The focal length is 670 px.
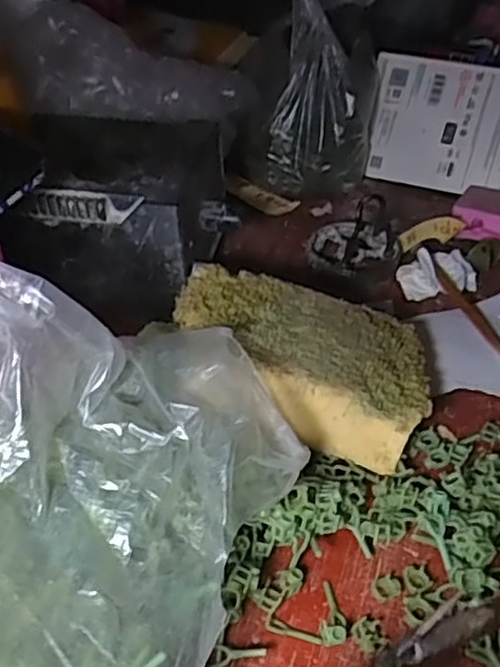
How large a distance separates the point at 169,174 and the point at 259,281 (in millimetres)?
85

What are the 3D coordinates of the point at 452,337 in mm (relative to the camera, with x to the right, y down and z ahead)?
(135, 4, 447)

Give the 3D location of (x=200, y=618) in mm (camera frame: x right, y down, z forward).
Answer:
(-18, 105, 235)

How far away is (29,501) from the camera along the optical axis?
240 millimetres

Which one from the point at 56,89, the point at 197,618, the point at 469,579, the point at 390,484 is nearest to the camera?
the point at 197,618

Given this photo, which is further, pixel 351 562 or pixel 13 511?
pixel 351 562

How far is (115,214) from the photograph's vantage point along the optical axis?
40.4 cm

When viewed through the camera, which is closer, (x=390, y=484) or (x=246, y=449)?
(x=246, y=449)

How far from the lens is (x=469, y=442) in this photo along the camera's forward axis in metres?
0.383

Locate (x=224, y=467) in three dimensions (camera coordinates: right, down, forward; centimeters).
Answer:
(-1.0, 5.5, 26.4)

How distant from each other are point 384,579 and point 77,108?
0.373 metres

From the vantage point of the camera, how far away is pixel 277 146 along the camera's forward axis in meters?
0.568

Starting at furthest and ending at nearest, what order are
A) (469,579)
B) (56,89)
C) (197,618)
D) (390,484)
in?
(56,89)
(390,484)
(469,579)
(197,618)

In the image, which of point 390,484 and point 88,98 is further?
point 88,98

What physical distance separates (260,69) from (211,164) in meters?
0.156

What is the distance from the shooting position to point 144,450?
10.72 inches

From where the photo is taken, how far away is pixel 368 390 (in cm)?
34.5

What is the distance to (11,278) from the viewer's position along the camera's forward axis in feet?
0.837

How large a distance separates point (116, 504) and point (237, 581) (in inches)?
2.76

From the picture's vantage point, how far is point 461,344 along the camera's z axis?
1.450ft

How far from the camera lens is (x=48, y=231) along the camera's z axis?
415mm

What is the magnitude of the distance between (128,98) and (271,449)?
0.323m
